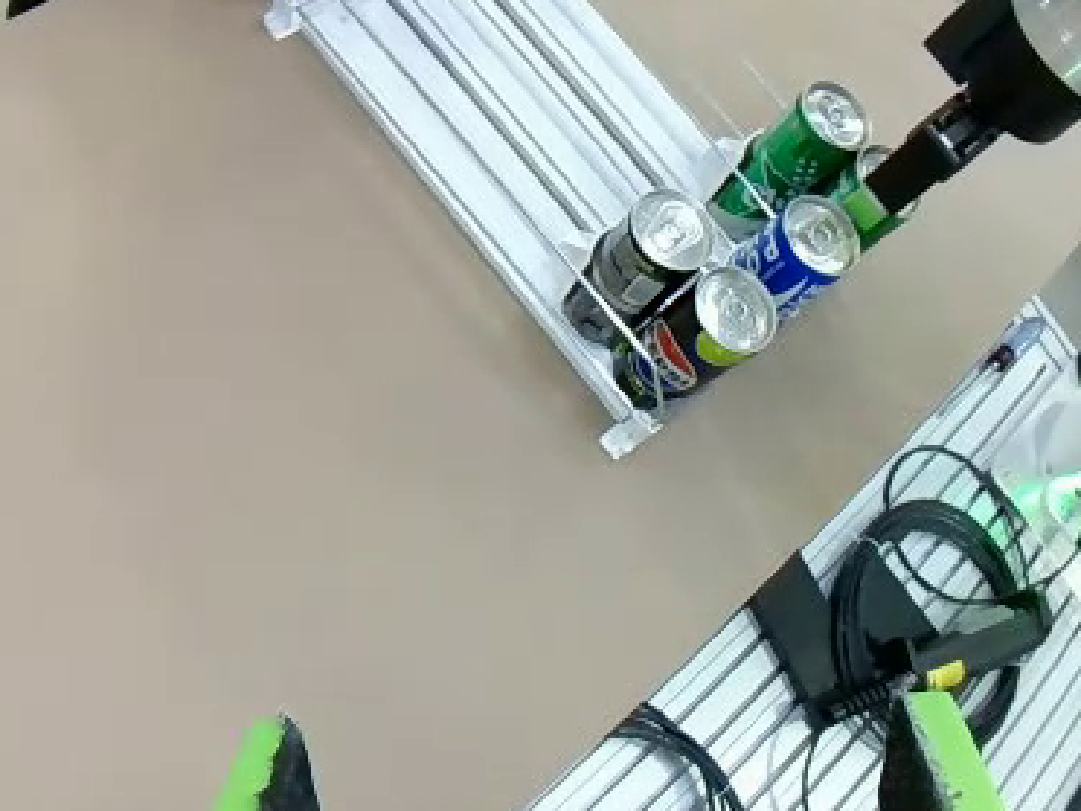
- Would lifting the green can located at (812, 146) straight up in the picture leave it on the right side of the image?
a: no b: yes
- b
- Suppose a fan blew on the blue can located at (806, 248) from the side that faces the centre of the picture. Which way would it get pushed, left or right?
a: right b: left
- a
